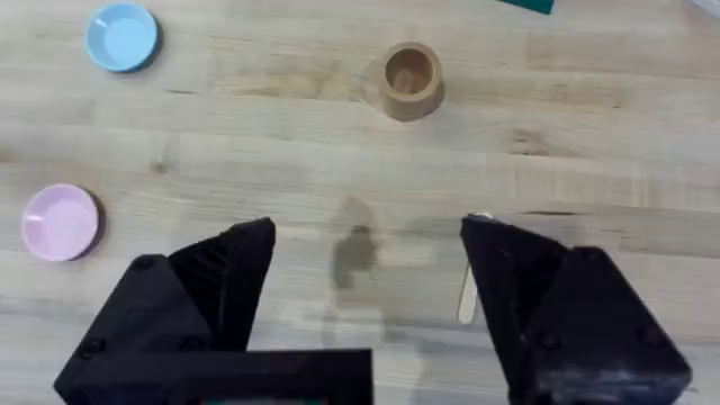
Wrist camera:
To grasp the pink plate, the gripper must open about 82mm.
